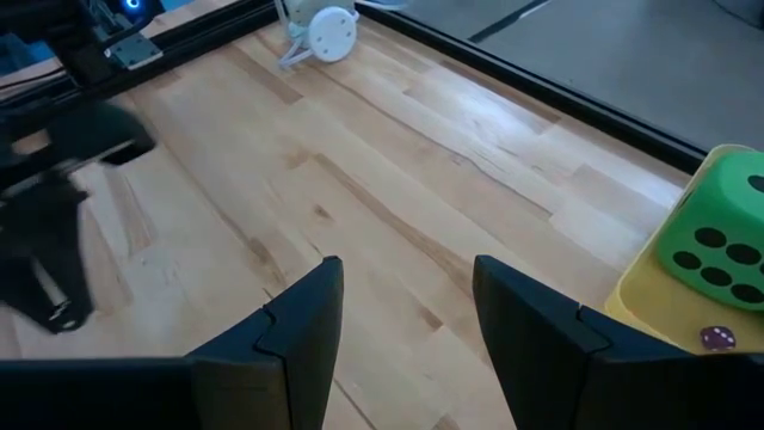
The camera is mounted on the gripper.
(1) Which way, left or right, should the robot turn its wrist to bring the green die at x=716, y=233 to the middle of the picture?
Solution: Right
(2) If this photo were printed across a two-page spread, which page would the green die at x=716, y=233 be on, left or right?
Solution: Right
(3) To centre the tray at x=652, y=303 in the next shot, should the wrist yaw left or right?
Solution: Right
